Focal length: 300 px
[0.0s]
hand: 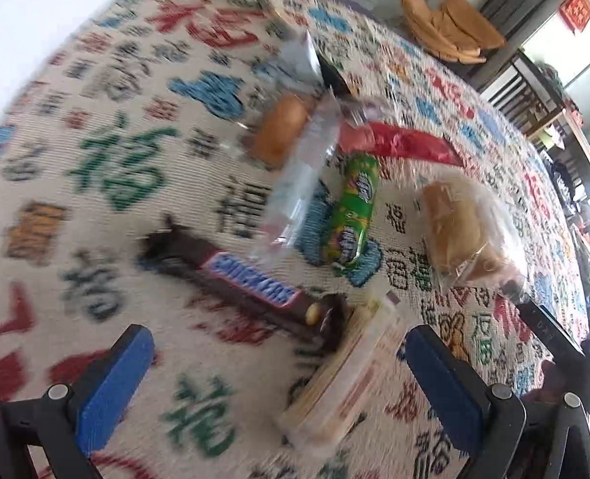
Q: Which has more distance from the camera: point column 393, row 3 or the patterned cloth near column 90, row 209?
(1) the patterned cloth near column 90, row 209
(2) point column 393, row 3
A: 2
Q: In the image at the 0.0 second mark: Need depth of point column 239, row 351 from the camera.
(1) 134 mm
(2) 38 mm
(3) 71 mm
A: 1
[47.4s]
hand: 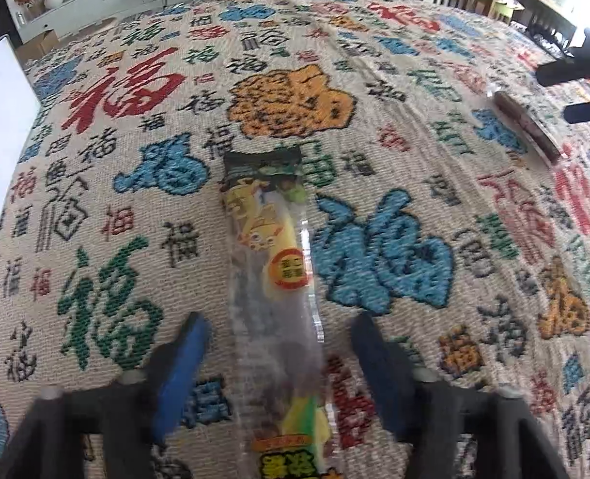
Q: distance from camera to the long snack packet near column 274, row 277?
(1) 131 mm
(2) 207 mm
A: 1
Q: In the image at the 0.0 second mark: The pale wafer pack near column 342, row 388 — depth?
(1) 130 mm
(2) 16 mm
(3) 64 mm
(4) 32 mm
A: 1
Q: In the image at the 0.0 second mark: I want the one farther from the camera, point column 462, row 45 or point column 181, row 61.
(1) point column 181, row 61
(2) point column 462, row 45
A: 2
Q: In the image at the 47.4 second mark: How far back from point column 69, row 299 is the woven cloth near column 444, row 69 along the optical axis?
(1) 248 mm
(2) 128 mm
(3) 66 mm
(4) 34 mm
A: 2
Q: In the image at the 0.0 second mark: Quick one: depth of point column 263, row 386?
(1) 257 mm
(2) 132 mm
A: 2
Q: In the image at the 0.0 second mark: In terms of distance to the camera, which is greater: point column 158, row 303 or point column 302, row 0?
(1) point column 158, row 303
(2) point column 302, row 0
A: 2
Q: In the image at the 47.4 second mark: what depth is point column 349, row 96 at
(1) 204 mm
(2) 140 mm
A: 1
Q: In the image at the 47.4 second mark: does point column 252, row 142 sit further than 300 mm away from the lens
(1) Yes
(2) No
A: 2
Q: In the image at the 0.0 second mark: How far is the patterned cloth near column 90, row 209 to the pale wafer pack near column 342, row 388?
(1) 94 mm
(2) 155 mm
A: 2
